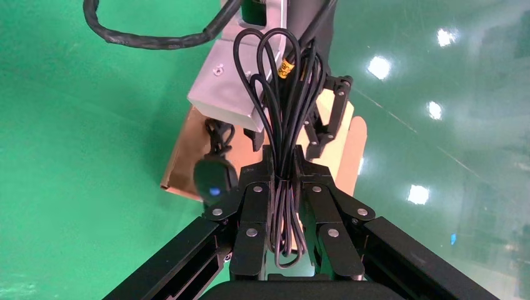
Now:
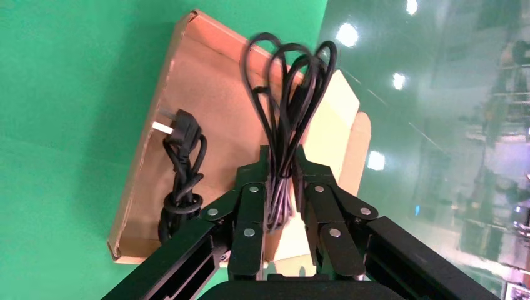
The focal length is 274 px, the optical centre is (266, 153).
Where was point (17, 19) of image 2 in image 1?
[124, 48]
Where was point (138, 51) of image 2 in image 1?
[187, 66]
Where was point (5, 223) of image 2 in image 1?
[106, 164]
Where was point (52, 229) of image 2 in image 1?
[129, 173]
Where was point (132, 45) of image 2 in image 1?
[184, 63]
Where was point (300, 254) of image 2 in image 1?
hidden
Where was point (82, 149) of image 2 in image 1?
[150, 125]
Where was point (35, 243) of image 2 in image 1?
[119, 180]
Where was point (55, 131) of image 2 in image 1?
[136, 112]
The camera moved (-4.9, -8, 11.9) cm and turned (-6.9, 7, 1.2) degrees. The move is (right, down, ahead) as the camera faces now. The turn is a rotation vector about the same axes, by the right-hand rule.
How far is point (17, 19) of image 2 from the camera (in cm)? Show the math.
In image 1: (124, 48)
Lens distortion: small
Corrected for the turn = (124, 48) rotated by (6.9, -7, -1.2) degrees = (65, 2)
Disparity in x = 65 − 17 = 48 px
Pixels from centre = 65 − 266 = -201 px
Depth = (focal length × move right − pixels from centre × move ahead) ÷ disparity = (274 × (-4.9) − (-201) × 11.9) ÷ 48 = (-1342.6 − (-2391.9)) ÷ 48 = 1049.3 ÷ 48 = 21.9 cm
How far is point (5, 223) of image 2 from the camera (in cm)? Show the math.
In image 1: (106, 164)
Lens distortion: small
Corrected for the turn = (106, 164) rotated by (6.9, -7, -1.2) degrees = (57, 134)
Disparity in y = 134 − 223 = -89 px
Pixels from centre = 134 − 153 = -19 px
Depth = (focal length × move down − pixels from centre × move ahead) ÷ disparity = (274 × (-8) − (-19) × 11.9) ÷ (-89) = (-2192 − (-226.1)) ÷ (-89) = -1965.9 ÷ (-89) = 22.1 cm
